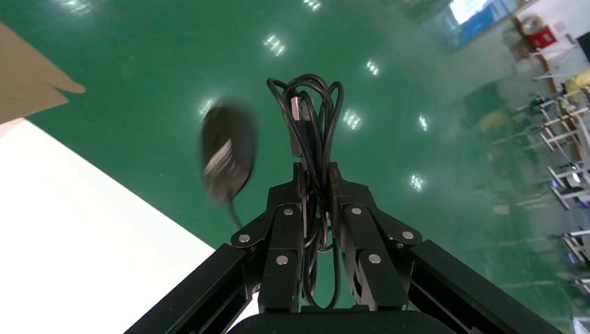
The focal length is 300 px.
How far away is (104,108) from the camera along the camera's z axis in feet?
1.43

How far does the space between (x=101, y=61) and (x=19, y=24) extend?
0.10 m

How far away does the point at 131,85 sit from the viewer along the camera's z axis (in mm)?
471

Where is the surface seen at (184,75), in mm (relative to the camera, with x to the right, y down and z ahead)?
(-200, -168, 536)

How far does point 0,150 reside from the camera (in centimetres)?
34.9

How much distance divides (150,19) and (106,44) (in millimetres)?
100

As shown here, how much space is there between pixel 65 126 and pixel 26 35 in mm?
133

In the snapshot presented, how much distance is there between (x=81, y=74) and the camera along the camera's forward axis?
0.43 metres

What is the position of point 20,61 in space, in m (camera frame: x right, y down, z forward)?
(-0.355, -0.140, 0.386)

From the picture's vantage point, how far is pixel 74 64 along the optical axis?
427 millimetres

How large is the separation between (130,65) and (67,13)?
104 mm

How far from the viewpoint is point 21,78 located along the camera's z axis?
1.249 feet

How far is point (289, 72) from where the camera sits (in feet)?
2.37

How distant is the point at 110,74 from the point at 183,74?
0.380 ft

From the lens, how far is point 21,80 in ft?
1.25

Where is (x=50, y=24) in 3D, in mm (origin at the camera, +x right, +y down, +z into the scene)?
(-346, -205, 423)

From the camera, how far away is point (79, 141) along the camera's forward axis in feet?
1.32
